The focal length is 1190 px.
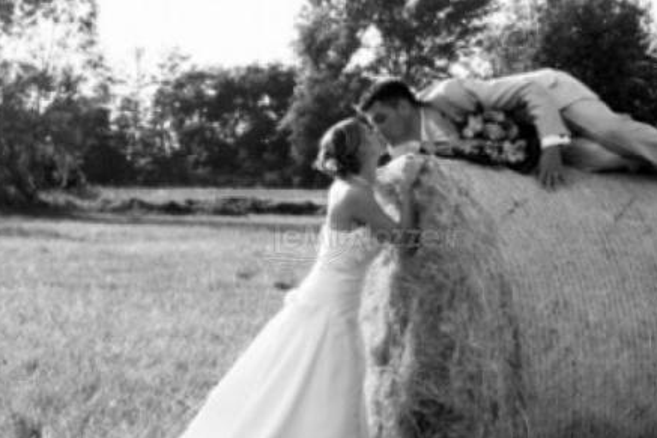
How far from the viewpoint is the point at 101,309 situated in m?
10.6

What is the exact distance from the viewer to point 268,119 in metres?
74.2

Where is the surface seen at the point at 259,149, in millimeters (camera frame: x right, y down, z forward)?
(-4251, -4253, 73248)

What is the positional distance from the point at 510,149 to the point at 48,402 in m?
3.24

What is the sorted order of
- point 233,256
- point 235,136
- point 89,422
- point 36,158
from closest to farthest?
point 89,422, point 233,256, point 36,158, point 235,136

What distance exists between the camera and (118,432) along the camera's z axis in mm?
6342

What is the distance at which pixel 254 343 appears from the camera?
5.45 meters

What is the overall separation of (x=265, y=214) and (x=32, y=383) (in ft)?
93.6

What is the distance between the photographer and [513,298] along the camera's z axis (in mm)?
4851

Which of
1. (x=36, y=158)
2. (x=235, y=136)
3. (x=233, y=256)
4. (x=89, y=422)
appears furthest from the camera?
(x=235, y=136)

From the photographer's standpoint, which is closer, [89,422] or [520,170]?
[520,170]

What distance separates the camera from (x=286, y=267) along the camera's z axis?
13.8 m

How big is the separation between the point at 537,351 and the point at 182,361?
3791 mm

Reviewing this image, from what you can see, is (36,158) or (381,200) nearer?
(381,200)

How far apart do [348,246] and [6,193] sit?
3240 centimetres

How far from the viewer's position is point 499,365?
478cm

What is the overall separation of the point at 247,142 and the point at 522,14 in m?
23.9

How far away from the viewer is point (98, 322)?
983 cm

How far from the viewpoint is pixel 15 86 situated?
37.4 metres

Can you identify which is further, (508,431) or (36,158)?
(36,158)

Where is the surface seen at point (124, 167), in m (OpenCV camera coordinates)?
(-10.57, -2.64, 61.71)

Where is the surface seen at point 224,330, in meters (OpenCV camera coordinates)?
(-0.83, 0.89, 9.48)

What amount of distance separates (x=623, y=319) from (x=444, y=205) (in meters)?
0.90
